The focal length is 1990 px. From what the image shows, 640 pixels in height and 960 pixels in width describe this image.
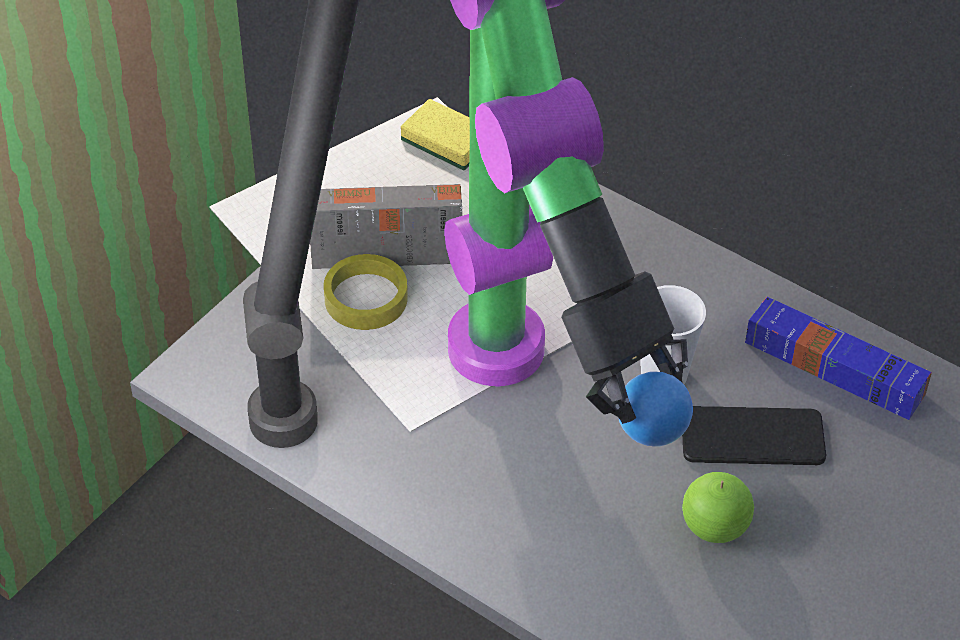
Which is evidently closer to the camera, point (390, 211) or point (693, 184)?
point (390, 211)

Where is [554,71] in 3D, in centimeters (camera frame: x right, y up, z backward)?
(6.5, 21.8, -174.2)

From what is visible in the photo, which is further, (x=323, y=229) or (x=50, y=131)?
(x=50, y=131)

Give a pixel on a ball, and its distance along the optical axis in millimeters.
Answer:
[658,409], 1734 millimeters

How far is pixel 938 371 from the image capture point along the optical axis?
2.171m

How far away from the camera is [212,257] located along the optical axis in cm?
284.9

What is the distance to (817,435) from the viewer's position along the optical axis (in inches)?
82.66

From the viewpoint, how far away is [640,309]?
1754mm

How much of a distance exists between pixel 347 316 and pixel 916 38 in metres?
1.815

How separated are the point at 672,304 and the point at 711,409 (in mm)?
120

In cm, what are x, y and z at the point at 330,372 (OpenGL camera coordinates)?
(-16.3, -5.7, -216.2)

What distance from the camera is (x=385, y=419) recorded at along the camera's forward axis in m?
2.120

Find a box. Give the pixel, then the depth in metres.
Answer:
(838, 357), 2.132 metres

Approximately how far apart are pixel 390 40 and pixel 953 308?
1.134m

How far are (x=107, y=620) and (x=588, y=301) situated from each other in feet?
4.302

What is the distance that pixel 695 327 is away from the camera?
2070 millimetres

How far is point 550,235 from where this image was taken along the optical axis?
1739 millimetres

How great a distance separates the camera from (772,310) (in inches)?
85.66

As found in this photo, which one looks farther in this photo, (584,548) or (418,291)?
(418,291)
